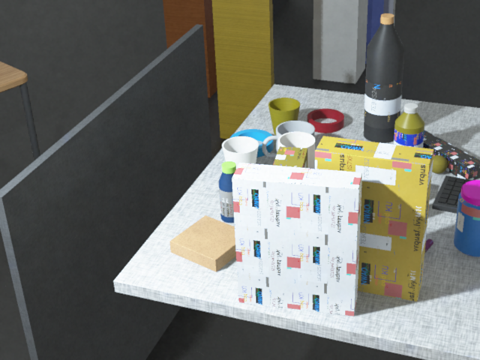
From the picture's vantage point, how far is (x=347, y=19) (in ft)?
12.203

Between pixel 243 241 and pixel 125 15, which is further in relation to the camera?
pixel 125 15

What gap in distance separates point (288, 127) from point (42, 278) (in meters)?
0.670

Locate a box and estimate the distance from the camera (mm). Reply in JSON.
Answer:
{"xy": [206, 243], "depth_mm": 1603}

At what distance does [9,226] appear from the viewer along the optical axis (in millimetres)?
1582

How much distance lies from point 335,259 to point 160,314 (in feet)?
3.505

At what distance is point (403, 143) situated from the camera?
186.4 centimetres

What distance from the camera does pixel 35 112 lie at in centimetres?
374.7

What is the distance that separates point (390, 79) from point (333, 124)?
20.4 centimetres

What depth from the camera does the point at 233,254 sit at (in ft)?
5.255

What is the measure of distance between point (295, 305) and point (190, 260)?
0.253 metres

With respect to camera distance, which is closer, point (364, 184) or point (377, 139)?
point (364, 184)

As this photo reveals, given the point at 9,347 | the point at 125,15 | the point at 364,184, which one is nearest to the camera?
the point at 364,184

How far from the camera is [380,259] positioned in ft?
4.753

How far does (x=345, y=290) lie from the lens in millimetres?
1416

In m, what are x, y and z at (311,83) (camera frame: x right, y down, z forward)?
(0.345, -0.464, 3.895)

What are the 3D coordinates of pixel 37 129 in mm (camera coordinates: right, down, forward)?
(-900, -225, 3592)

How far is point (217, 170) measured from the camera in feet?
6.266
